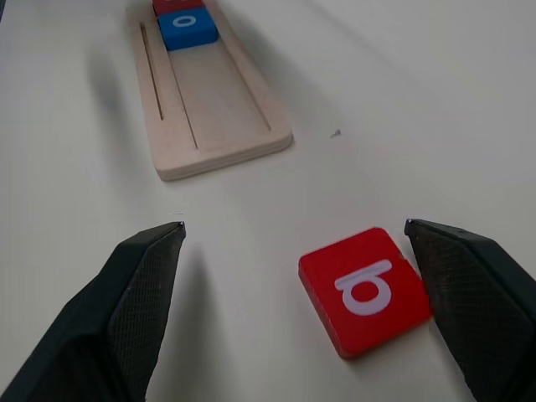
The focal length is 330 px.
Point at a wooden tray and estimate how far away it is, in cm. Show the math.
Pixel: (214, 116)
Edges: (141, 95), (259, 72)
Size in pixels = √((259 − 141)² + (95 − 72)²) = 120 px
Physical size ≈ 6.3 cm
Distance from the camera = focal length × physical size / size in pixels = 330 × 6.3 / 120 = 17.3 cm
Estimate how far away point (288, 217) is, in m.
0.135
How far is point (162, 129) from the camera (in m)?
0.155
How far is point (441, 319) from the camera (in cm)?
8.1
